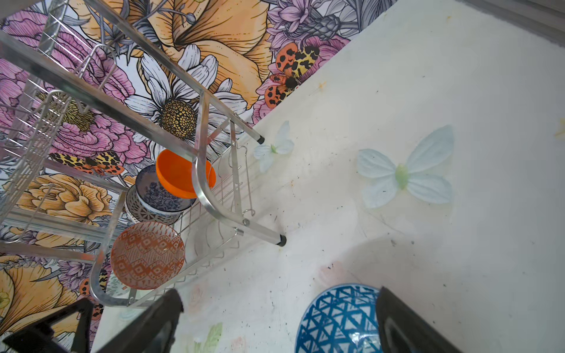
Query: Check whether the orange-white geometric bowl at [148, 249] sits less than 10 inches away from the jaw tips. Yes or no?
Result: no
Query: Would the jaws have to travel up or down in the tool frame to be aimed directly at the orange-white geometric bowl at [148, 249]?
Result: down
